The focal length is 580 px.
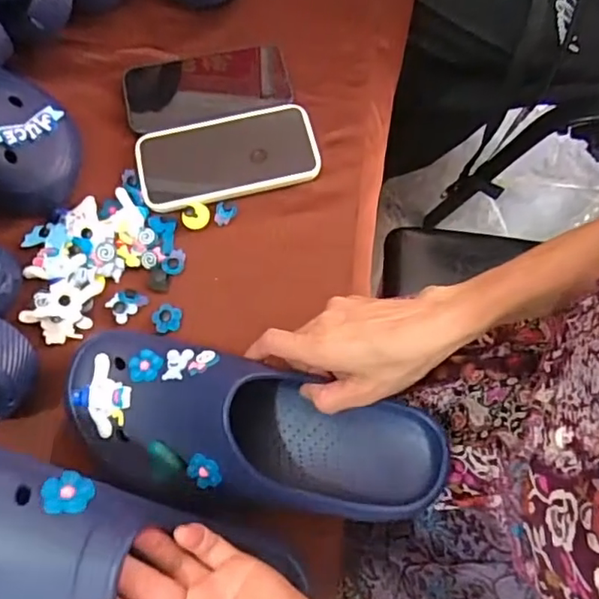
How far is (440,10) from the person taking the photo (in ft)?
2.496

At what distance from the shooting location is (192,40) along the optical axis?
60.6cm

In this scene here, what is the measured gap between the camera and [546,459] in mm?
359

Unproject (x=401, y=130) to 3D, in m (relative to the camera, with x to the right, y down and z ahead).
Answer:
(0.154, -0.253, 0.875)

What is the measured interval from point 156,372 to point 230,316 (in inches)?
4.13

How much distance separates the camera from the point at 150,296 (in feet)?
1.684

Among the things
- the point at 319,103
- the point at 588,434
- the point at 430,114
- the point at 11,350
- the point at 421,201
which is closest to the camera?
the point at 588,434

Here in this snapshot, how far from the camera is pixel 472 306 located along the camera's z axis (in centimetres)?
39.8

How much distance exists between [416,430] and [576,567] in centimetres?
16.2

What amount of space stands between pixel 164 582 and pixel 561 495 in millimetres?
223

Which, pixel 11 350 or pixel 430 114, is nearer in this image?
pixel 11 350

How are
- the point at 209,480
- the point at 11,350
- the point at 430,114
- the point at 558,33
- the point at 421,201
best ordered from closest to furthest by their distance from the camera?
1. the point at 209,480
2. the point at 11,350
3. the point at 558,33
4. the point at 430,114
5. the point at 421,201

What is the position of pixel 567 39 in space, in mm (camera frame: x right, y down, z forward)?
(343, -333, 745)

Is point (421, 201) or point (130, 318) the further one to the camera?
point (421, 201)

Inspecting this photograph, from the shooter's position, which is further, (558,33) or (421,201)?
(421,201)

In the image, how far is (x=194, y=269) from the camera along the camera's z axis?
0.526 m

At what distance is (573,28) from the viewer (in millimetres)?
736

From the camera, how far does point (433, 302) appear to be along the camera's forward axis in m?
0.399

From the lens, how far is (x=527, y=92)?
83.8cm

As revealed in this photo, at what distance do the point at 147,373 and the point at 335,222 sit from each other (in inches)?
8.93

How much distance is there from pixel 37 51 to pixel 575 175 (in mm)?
1138

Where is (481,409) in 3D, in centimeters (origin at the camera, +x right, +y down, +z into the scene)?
(15.8, 9.5, 50.4)

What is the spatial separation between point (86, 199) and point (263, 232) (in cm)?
16.5
